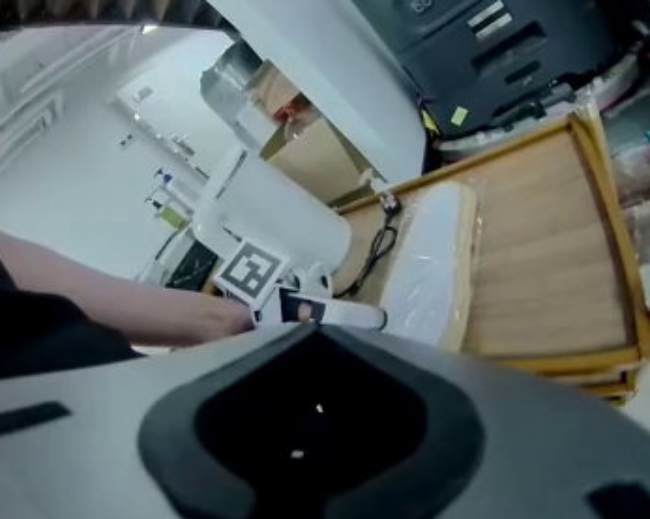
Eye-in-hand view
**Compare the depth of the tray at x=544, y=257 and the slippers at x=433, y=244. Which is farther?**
the slippers

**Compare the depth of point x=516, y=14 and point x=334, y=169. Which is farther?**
point x=334, y=169

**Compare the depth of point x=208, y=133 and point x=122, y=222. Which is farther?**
point x=208, y=133

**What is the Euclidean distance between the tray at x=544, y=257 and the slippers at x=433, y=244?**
13 centimetres

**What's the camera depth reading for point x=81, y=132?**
211 centimetres

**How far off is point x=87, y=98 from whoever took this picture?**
210 centimetres

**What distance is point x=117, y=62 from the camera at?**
222 centimetres

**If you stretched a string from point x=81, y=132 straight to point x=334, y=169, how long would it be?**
287 centimetres

